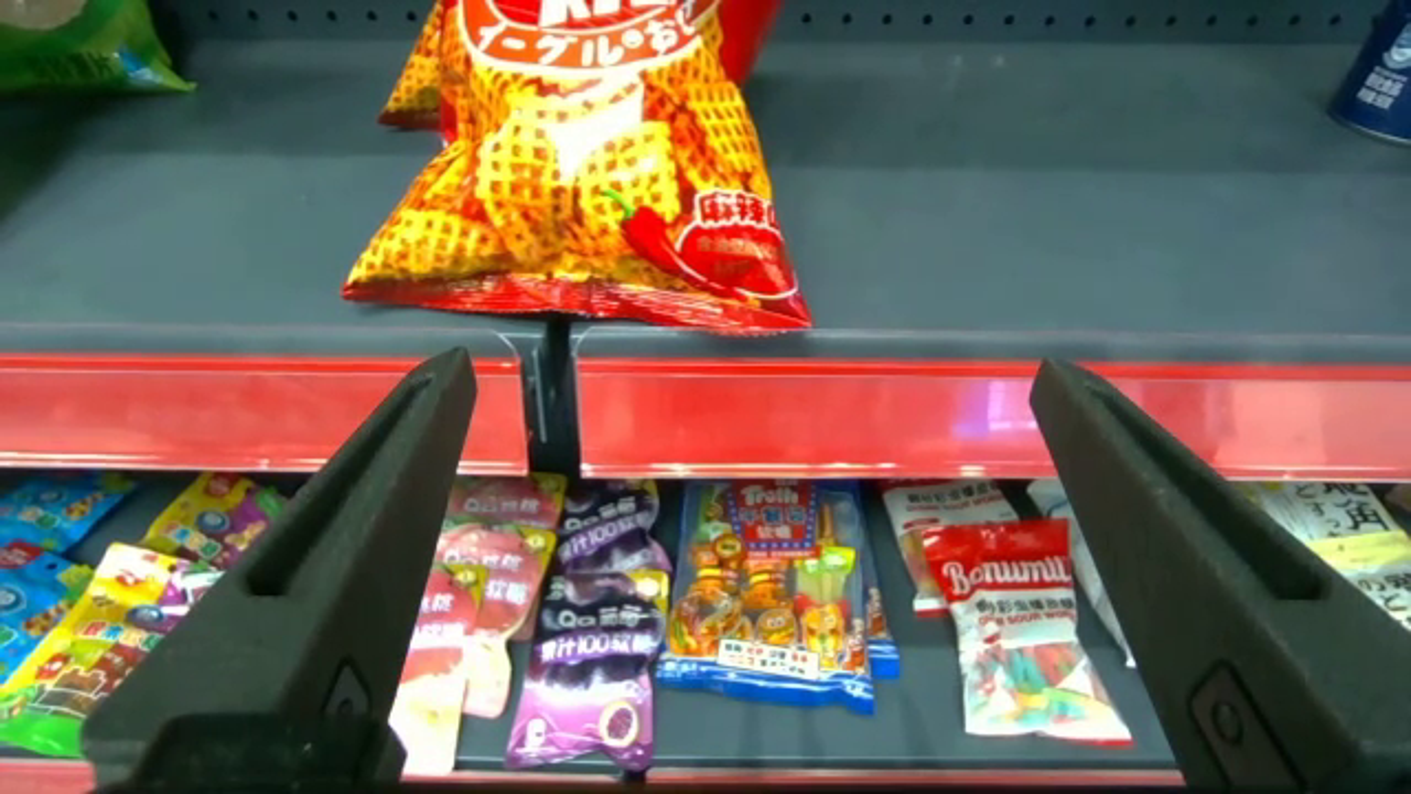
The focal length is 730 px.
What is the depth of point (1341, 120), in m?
0.366
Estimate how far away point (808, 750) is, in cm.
54.8
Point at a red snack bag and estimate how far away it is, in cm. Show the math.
Location: (1002, 570)
Edges: (999, 523), (1048, 735)
Span in the image = sqrt((1048 - 999)^2 + (735 - 523)^2) = 218 px
True span: about 17.6 cm
Depth = focal length * true span / span in the image = 730 * 17.6 / 218 = 58.9 cm
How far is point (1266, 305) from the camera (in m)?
0.251
